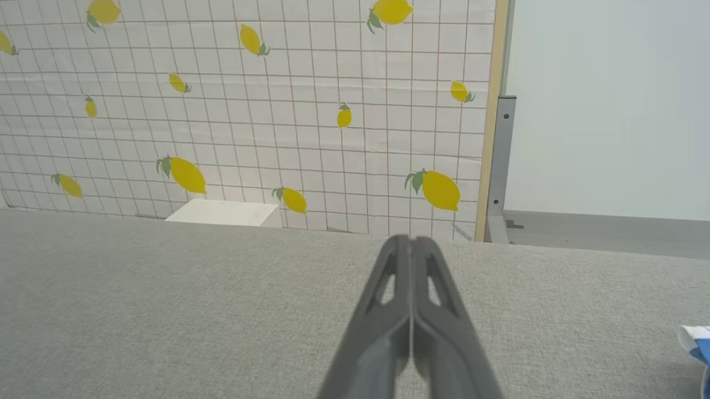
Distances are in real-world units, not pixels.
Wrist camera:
How far is the spot at pixel column 694, row 16 to the spot at pixel column 697, row 295? 74.5 cm
Which of these is closer to the viewer: the spot at pixel column 697, row 295 or the spot at pixel column 694, row 16? the spot at pixel column 697, row 295
Taking depth into account, what's the distance between the spot at pixel column 405, row 218 and the spot at pixel column 240, row 370? 70.6 cm
depth from camera for the spot at pixel column 406, row 124 87.3 cm
How far from the camera would you say the spot at pixel column 405, row 218 is? 96.3 cm
How far does the spot at pixel column 522, row 53 lie from the point of view of this shot? 90.8 cm
Which of the spot at pixel column 413, row 119 and the spot at pixel column 240, row 370 is at the greater distance from the camera? the spot at pixel column 413, row 119
